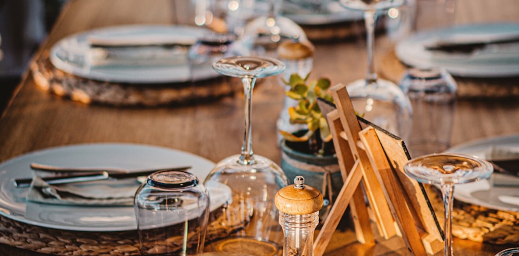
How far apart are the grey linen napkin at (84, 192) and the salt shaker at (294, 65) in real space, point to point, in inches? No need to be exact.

Approximately 14 in.

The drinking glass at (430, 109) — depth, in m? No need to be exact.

Approximately 1.49 m.

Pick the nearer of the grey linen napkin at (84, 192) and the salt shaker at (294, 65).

The grey linen napkin.

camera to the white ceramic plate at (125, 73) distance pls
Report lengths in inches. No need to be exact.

Approximately 64 in.

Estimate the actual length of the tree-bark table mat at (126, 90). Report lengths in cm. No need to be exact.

Approximately 30 cm.

